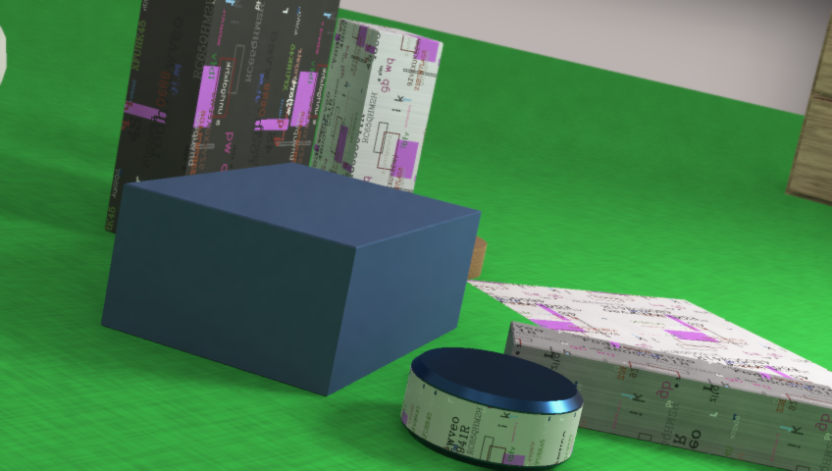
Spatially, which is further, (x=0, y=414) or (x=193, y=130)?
(x=193, y=130)

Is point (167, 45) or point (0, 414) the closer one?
point (0, 414)

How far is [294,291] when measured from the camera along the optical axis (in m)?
0.680

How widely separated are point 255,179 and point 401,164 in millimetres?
322

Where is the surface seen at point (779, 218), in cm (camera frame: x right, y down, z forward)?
(48.6, -2.3, 181.8)

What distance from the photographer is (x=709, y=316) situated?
107.5 centimetres

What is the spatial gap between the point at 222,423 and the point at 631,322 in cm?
45.3

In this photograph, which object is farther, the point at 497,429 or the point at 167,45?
the point at 167,45

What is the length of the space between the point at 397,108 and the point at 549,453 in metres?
0.517

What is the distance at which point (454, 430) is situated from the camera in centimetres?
62.3

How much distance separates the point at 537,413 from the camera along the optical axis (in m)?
0.620

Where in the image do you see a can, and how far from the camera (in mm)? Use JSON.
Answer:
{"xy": [491, 409], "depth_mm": 617}

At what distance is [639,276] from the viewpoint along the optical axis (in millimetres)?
1186

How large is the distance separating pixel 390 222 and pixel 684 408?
0.188 metres

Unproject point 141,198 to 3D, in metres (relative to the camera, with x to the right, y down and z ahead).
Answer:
(-0.142, -0.019, 0.705)

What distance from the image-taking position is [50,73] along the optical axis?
1766mm

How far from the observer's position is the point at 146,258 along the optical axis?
708mm

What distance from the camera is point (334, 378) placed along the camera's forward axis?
68.3 centimetres
